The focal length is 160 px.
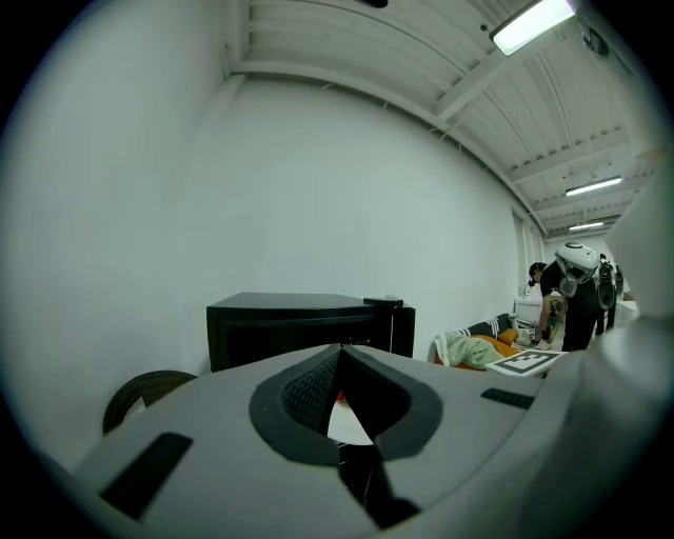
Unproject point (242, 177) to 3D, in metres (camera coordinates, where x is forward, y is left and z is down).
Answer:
(0.725, 0.534, -0.499)

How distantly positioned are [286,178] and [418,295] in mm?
1138

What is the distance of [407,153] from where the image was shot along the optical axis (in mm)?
1125

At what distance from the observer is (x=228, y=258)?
692 mm

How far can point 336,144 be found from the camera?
0.92 m

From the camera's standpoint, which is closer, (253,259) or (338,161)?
(253,259)

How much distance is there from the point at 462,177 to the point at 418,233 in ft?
3.85

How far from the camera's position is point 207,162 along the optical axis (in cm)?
65.6

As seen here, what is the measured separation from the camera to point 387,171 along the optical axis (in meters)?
1.03

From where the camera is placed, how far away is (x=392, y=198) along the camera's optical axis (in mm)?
1027

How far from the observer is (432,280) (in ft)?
3.65

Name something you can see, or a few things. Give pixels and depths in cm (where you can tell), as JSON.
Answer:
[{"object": "fridge", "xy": [305, 322], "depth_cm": 28.6}, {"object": "plate", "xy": [349, 422]}]

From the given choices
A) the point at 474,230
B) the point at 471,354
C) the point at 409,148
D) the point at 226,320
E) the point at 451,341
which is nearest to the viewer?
the point at 226,320

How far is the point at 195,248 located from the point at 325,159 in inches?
35.64

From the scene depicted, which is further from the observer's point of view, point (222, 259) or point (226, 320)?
point (222, 259)

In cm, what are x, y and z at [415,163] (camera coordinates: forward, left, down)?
(114.5, -64.3, -89.4)

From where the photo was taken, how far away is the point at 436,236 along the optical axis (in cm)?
115.3

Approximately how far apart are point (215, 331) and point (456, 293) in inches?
62.68
